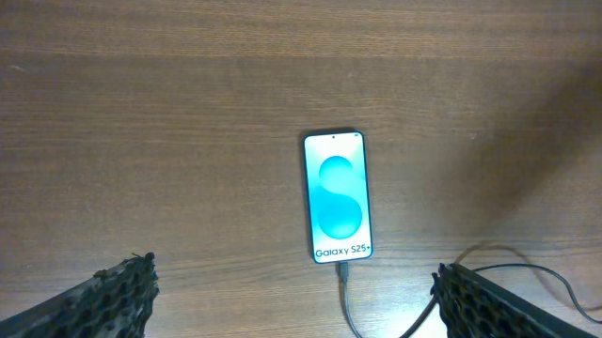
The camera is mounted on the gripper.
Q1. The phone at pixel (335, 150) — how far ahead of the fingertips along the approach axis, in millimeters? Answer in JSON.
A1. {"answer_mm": 275}

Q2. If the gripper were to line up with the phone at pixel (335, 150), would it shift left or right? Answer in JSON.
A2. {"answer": "right"}

